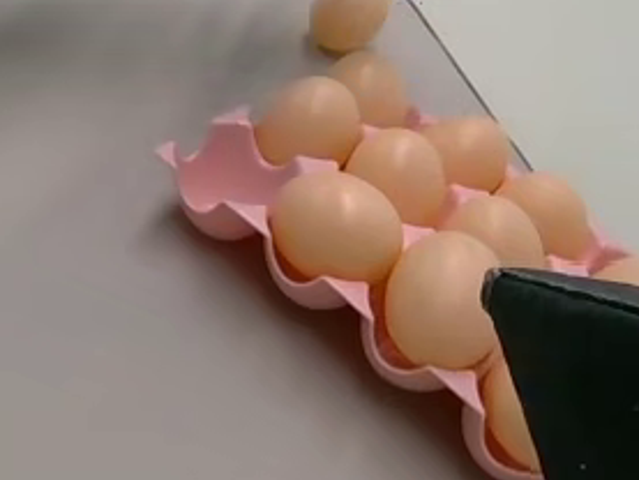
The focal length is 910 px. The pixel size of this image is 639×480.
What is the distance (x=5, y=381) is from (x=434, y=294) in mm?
138

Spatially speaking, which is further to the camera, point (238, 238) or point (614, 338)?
point (238, 238)

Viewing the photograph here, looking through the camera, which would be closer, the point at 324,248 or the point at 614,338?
the point at 614,338

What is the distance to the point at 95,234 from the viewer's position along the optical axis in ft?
1.08

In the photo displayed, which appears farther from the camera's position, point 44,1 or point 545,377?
point 44,1

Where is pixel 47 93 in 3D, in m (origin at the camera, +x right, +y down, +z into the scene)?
(-0.116, -0.063, 0.379)

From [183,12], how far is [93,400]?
10.19 inches

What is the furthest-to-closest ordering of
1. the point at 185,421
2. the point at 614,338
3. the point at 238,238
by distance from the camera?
1. the point at 238,238
2. the point at 185,421
3. the point at 614,338

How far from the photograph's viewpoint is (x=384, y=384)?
33.5 cm

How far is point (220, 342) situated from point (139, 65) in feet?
0.54

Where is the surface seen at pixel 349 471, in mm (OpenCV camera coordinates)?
(9, 74, 298)

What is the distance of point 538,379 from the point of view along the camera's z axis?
0.323ft

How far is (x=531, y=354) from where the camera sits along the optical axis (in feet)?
0.33

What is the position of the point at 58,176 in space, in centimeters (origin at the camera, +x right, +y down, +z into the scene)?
(-10.0, -2.5, 34.3)

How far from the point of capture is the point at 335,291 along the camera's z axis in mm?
314

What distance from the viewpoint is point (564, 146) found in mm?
507

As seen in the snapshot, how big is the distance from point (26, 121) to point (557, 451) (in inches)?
12.16

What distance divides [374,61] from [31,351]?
20.7 centimetres

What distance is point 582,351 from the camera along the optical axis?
0.297ft

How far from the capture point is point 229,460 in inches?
11.10

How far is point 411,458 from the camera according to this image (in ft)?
1.03

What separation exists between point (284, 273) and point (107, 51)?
161mm

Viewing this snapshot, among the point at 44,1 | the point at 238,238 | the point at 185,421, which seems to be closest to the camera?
the point at 185,421
